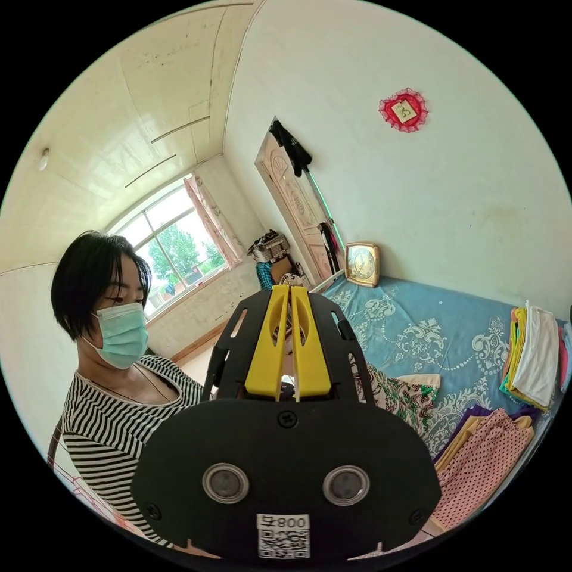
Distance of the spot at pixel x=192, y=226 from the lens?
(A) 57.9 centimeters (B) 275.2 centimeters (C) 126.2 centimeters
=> B
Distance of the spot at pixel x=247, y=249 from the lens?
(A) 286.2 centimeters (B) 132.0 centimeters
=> A
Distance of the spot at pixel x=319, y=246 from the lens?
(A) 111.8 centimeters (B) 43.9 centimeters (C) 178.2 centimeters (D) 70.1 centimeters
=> C
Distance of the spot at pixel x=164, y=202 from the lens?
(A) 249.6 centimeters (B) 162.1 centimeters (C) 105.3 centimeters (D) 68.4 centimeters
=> A
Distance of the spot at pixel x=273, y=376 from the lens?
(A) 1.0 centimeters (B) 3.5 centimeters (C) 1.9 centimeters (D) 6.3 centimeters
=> D
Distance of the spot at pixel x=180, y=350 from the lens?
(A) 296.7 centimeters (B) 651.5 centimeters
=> A
